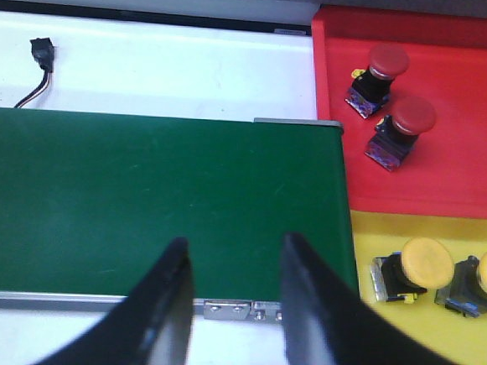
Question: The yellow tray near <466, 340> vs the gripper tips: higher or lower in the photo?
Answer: lower

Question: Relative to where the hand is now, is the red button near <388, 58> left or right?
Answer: right

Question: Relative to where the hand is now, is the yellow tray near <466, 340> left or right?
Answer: right

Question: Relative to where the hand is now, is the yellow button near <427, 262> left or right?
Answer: right

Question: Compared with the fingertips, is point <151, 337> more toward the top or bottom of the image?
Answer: bottom

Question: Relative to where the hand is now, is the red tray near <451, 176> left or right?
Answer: right

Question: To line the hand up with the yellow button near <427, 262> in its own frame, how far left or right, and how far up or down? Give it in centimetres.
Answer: right: 13.4 cm, down: 10.6 cm

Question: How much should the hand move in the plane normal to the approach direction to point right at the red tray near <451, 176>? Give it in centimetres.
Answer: right: 21.2 cm, down: 9.6 cm

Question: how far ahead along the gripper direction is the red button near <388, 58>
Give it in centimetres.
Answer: about 30.0 cm

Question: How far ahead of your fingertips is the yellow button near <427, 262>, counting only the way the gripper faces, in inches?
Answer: about 6.1 in

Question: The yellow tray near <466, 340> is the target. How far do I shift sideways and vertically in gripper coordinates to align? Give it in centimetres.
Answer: right: 18.8 cm, down: 19.3 cm

